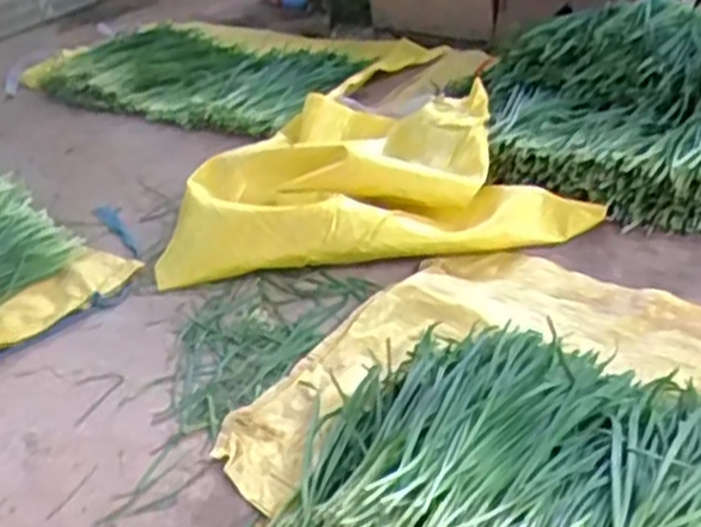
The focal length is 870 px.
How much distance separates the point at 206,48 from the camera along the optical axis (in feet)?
6.192

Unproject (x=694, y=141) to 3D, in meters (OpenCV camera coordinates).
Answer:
(0.511, -0.180, 1.314)

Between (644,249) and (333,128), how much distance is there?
22.39 inches

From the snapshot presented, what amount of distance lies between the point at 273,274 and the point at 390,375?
318 millimetres

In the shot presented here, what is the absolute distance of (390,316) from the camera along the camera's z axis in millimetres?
1165

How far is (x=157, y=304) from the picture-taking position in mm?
1266

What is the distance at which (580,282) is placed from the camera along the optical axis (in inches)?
48.08

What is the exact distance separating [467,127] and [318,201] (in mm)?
307

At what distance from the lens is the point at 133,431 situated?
1.038 meters

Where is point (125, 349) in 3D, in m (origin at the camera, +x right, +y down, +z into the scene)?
(-0.310, 0.118, 1.177)

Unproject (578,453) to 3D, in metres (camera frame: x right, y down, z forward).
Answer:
(0.216, 0.180, 0.827)

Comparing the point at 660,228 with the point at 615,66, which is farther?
the point at 615,66

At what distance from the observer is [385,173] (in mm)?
1314

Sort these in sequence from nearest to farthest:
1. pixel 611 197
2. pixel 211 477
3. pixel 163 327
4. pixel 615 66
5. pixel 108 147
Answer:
pixel 211 477
pixel 163 327
pixel 611 197
pixel 615 66
pixel 108 147

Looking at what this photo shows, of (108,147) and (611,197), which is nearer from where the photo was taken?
(611,197)

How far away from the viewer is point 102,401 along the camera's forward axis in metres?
1.086

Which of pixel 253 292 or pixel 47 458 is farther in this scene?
pixel 253 292

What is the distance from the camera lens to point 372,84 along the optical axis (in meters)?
1.758

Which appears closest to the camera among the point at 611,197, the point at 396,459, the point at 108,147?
the point at 396,459

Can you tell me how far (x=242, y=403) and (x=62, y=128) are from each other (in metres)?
0.957

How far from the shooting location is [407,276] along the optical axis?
4.132 feet

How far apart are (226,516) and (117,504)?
0.126 metres

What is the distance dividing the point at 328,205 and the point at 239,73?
2.176 ft
